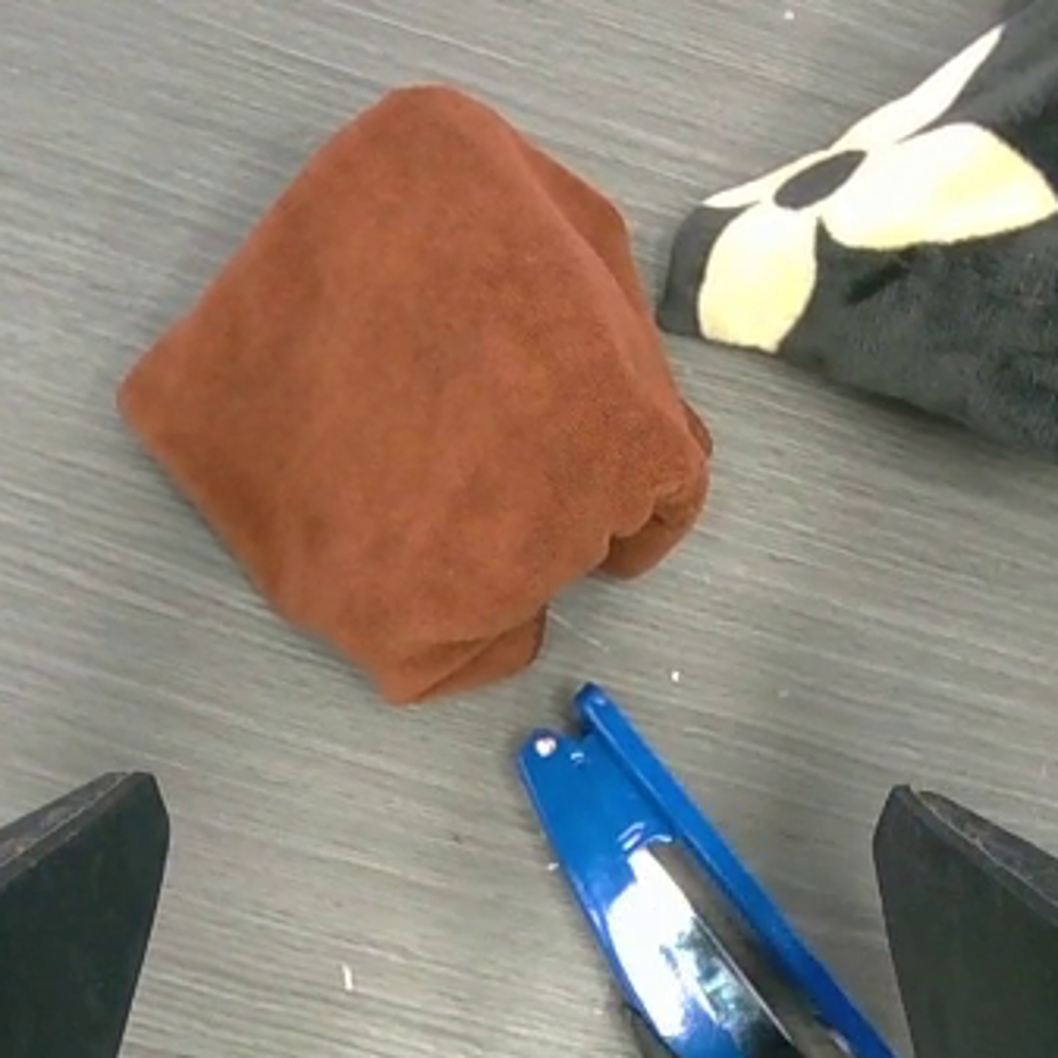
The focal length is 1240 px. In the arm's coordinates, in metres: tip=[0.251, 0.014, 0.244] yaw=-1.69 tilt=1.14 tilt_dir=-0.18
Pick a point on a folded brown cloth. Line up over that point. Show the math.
Folded brown cloth: pixel (425, 378)
Where the gripper would land: (410, 912)
Offset right in the image ≈ -0.005 m
Offset up in the image ≈ 0.140 m
Image right, in the arm's axes = (cos(yaw), sin(yaw)) = (cos(-1.69), sin(-1.69)) = (-0.119, -0.993)
Image up, in the arm's axes = (-sin(yaw), cos(yaw)) = (0.993, -0.119)
Move = offset right · image right + offset up · image up = -0.005 · (-0.119, -0.993) + 0.140 · (0.993, -0.119) = (0.140, -0.012) m
New position = tip + move = (0.251, 0.014) + (0.140, -0.012) = (0.391, 0.002) m
Length of the move = √(0.140² + (-0.012)²) = 0.141 m
Already lined up (within 0.02 m)? 0.141 ≥ 0.02, so no
